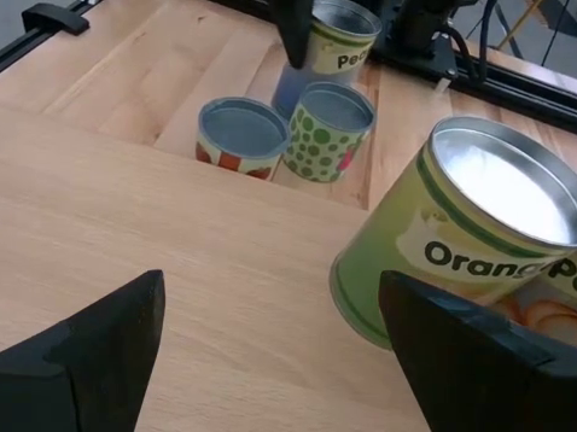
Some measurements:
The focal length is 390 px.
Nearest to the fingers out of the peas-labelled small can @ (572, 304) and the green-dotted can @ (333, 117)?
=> The peas-labelled small can.
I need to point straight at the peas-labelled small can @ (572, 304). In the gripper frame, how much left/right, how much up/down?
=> Right: 0.128 m, down: 0.035 m.
